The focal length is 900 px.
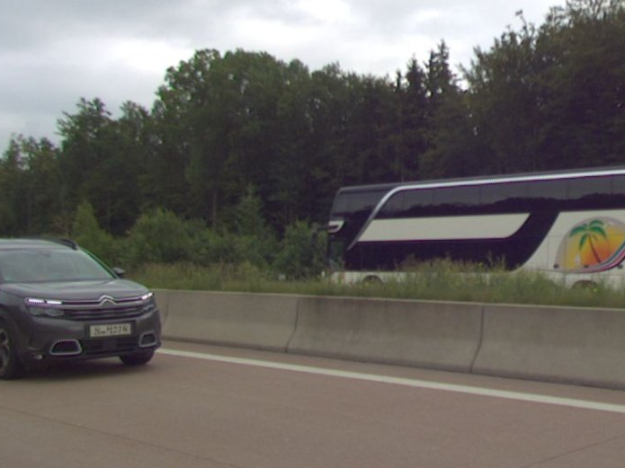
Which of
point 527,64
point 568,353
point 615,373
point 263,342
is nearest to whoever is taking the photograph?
point 615,373

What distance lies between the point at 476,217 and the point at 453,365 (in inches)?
605

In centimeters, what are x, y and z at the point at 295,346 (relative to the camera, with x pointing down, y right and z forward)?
(156, -20, 1305)

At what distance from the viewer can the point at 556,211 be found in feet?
76.4

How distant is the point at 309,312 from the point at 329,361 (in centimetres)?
119

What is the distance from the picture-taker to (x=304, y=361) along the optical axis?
40.1 feet

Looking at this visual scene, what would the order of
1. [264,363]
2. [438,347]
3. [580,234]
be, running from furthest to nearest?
[580,234] > [264,363] > [438,347]

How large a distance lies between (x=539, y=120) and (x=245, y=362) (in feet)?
224

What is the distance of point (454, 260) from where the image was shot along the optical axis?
13.0 metres

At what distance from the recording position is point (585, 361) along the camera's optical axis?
929cm

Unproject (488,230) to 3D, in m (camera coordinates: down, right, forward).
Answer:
(-0.09, 5.07, 25.17)

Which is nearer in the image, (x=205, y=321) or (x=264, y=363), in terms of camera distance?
(x=264, y=363)

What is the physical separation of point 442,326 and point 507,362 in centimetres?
116

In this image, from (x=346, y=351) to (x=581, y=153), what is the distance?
65.7 metres

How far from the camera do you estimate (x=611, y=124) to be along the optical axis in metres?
69.9

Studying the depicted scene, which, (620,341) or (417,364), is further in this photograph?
(417,364)

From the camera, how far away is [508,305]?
33.8 ft

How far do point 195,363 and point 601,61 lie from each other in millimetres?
65200

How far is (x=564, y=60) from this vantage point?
74.5 metres

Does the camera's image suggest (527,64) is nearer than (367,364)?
No

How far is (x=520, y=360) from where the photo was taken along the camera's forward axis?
32.7ft

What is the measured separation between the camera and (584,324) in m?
9.44

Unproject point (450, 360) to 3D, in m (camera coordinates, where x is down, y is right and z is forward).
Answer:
(1.49, 1.69, 10.74)
